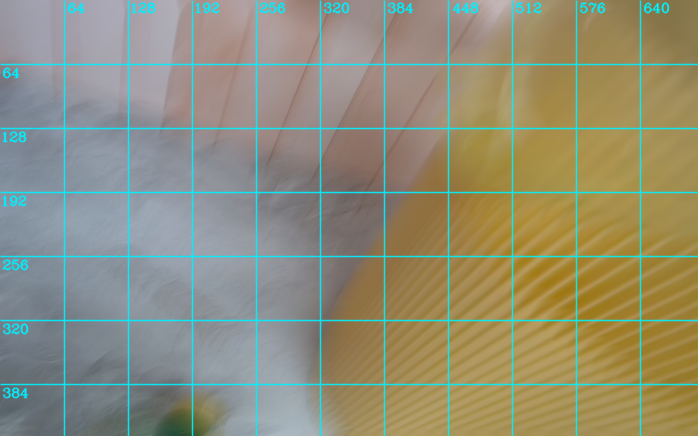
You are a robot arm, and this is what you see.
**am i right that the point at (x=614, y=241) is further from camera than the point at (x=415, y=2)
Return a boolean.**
False

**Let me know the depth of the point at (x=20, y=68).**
41.0 centimetres.

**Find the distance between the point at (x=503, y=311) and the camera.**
19.3 centimetres.

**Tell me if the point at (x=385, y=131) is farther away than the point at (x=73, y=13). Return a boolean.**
True

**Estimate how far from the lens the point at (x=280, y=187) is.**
46.4 centimetres.

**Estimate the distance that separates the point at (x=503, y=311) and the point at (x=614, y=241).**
5.2 centimetres.

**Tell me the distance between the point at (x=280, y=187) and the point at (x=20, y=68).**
31.1 centimetres.

